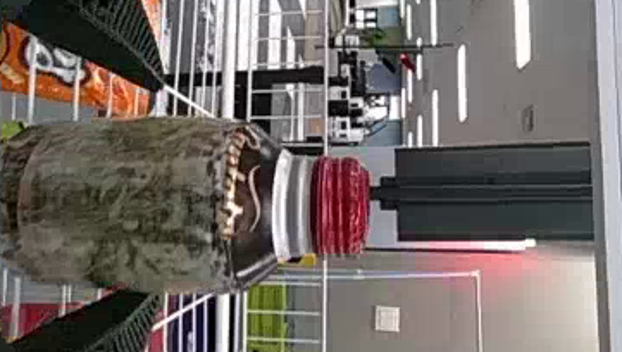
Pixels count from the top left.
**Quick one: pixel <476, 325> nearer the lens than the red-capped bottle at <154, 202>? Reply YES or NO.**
NO

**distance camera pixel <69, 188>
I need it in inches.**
4.7 in

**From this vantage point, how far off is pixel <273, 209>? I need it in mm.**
122 mm

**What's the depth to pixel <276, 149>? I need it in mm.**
134 mm

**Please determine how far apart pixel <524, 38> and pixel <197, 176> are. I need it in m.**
4.397 m

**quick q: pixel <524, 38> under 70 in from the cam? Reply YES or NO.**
NO

